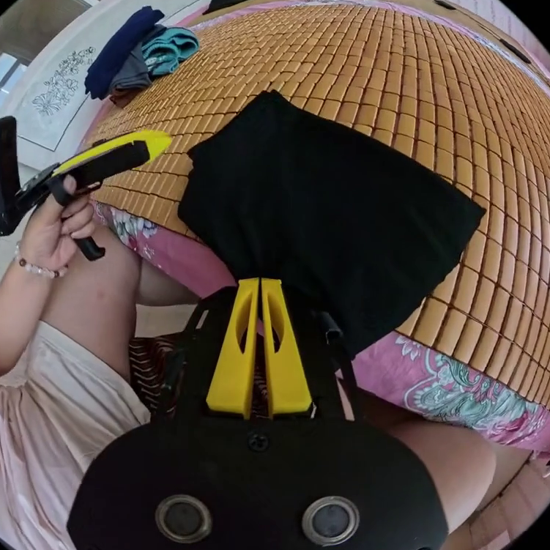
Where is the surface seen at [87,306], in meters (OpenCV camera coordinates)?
(-0.325, 0.052, 0.262)

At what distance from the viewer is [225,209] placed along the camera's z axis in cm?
23.1

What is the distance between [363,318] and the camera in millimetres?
176

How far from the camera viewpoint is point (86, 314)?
0.252 meters

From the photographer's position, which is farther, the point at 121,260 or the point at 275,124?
the point at 121,260

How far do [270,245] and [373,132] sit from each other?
0.649 feet

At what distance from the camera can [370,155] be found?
0.184 meters

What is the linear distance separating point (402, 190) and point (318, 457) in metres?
0.215

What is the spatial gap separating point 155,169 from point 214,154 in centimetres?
16.4

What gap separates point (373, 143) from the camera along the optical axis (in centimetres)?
18.5

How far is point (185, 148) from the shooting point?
297 millimetres

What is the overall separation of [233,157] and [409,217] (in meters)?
0.212

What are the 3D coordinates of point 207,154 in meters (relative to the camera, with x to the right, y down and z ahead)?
(-0.090, -0.165, 0.245)

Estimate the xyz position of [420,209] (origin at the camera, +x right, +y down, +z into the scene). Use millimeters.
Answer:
(138, -63, 163)

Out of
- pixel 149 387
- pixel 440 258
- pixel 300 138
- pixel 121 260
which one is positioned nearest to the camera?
pixel 440 258

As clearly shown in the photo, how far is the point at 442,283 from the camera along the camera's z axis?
16.4cm

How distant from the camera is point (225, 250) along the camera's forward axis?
226 millimetres

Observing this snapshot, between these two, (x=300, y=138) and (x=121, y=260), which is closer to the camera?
(x=300, y=138)

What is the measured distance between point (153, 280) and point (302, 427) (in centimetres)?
53.1

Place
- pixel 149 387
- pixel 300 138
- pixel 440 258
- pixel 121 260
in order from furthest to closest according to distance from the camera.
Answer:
pixel 121 260 → pixel 149 387 → pixel 300 138 → pixel 440 258

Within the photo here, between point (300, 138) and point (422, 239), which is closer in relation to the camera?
point (422, 239)

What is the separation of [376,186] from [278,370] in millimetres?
192

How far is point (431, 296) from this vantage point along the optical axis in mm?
167
